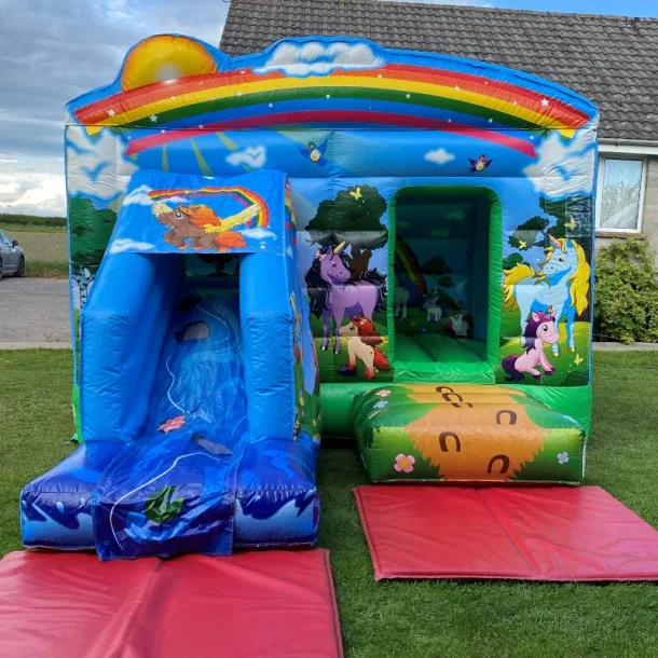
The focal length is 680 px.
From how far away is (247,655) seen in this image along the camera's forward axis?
2213 mm

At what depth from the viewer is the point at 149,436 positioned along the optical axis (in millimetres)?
3551

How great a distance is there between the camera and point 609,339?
9.13m

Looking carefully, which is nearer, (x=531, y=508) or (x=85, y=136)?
(x=531, y=508)

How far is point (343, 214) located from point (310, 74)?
3.02ft

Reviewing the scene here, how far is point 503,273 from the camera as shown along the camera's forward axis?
4523 millimetres

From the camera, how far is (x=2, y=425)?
4.94m

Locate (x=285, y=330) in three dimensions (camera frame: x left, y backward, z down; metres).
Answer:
(0.22, -3.38, 0.01)

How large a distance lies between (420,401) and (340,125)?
190cm

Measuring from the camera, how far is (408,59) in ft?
14.6

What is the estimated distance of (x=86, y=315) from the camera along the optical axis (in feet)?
11.1

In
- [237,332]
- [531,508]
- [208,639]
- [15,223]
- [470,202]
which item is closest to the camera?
[208,639]

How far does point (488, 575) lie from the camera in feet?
9.06

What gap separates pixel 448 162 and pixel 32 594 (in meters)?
3.45

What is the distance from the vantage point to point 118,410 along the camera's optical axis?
338 cm

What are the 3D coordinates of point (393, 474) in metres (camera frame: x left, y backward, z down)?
(-0.35, -3.73, 0.80)

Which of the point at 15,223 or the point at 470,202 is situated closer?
the point at 470,202

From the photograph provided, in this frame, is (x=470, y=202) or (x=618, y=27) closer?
(x=470, y=202)

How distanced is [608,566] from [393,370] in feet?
6.75

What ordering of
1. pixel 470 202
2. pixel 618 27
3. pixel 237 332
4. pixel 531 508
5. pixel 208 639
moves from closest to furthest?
pixel 208 639
pixel 531 508
pixel 237 332
pixel 470 202
pixel 618 27

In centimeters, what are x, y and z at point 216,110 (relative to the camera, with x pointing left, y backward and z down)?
(74, -443, -143)

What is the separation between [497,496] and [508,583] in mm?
927

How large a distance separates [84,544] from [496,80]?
3690 mm
